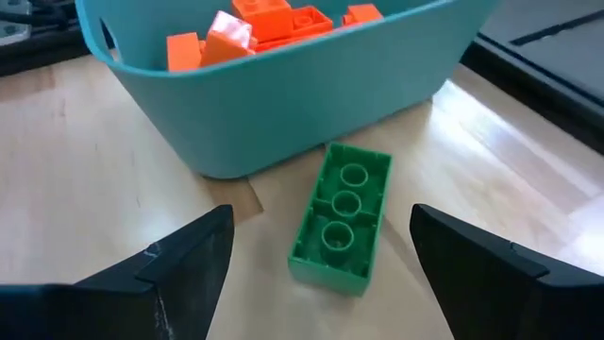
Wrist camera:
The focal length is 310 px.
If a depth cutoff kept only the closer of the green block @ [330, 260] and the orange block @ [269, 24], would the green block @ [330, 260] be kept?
yes

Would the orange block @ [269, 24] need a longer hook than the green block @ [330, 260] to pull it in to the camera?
yes

